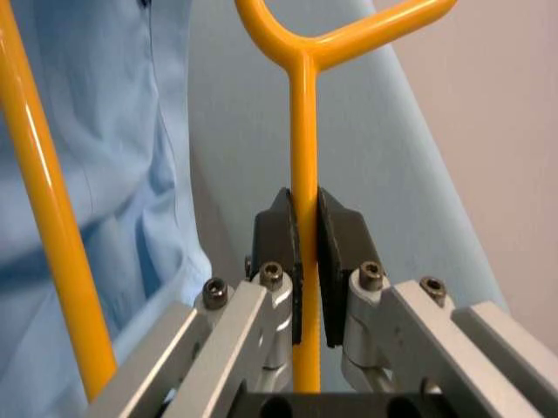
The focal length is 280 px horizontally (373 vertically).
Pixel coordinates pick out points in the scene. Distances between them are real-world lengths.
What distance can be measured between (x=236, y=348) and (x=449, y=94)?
2.019 feet

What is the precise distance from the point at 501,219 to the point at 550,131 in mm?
135

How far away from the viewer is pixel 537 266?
0.506 metres

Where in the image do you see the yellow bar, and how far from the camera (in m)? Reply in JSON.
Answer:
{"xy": [302, 157], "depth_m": 0.125}

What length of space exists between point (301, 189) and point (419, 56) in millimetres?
554

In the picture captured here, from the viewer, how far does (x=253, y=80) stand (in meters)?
0.503

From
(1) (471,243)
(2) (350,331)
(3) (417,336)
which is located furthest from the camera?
(1) (471,243)

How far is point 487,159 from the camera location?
0.523 meters

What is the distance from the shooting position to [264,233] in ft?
0.352

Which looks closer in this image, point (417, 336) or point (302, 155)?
point (417, 336)

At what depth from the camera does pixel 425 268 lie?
0.419 m

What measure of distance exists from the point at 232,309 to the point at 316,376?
7.4 cm

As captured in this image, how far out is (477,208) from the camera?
1.735ft

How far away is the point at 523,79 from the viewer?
50.0cm

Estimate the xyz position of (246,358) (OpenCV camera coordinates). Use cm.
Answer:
(-0.7, 2.7, 6.8)

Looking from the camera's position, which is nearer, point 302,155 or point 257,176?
point 302,155

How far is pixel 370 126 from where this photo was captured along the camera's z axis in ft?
1.447

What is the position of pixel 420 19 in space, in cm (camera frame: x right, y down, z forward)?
(7.0, -7.0, 13.6)
